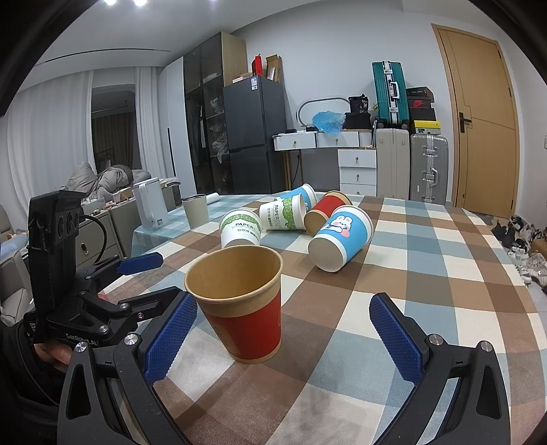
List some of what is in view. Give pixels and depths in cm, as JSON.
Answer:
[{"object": "red paper cup", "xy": [244, 308], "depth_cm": 12.7}, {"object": "checked tablecloth", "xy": [427, 266], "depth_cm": 25.9}]

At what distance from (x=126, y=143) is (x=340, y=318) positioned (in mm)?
5326

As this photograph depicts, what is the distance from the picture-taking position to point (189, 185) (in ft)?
10.73

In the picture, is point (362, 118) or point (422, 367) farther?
point (362, 118)

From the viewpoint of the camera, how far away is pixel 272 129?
7.239 ft

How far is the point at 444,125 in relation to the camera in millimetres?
1642

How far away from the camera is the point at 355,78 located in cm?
183.5

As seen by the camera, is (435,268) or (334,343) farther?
(435,268)

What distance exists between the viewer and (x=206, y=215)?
711 millimetres

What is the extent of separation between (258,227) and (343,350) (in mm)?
247

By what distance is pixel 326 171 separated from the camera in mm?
2422

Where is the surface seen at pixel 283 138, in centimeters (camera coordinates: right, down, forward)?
(1.7, -102.2, 203.0)

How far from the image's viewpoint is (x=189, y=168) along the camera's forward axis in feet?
10.18

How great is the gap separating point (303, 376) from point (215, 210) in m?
0.86

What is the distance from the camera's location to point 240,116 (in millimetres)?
2139

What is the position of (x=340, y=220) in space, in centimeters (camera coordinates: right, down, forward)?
(8.2, -2.2, 28.8)

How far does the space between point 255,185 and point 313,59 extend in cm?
185.4

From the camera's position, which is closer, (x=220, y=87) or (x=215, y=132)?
(x=220, y=87)
